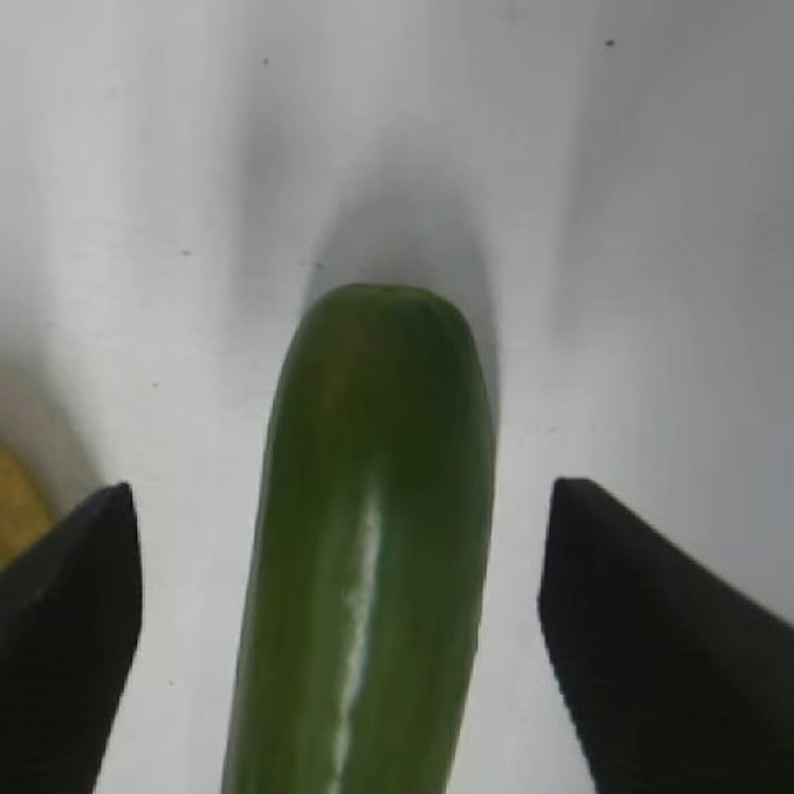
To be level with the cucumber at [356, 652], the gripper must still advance 1 cm.
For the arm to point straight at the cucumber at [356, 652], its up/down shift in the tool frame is 3 cm down.
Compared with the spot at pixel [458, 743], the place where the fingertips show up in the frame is higher.
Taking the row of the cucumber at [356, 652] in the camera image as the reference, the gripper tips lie above it.
